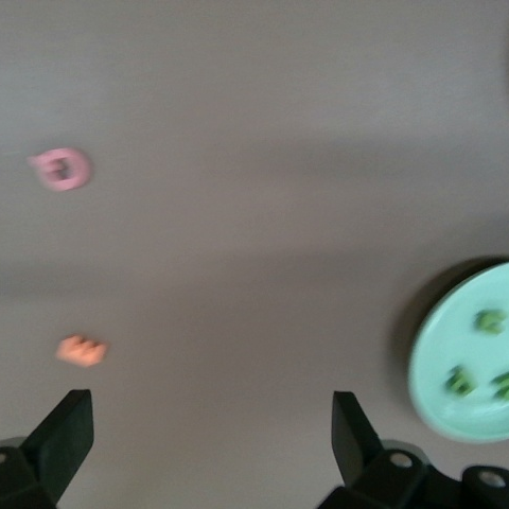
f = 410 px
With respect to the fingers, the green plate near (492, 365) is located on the right.
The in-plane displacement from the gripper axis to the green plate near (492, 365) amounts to 278 millimetres right and 73 millimetres down.
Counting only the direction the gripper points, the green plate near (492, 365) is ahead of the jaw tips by 260 millimetres.
